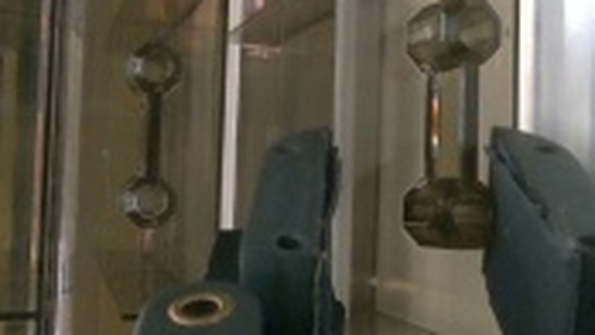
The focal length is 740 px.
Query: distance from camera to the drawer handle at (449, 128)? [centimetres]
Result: Close to 9.6 cm.
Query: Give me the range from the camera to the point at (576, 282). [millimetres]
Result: About 66 mm.
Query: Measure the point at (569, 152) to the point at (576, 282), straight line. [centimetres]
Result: Estimated: 3.8 cm.
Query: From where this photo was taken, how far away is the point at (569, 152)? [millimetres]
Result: 100 mm from the camera.
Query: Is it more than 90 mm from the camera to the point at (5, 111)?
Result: yes
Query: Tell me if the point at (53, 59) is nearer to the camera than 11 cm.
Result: no
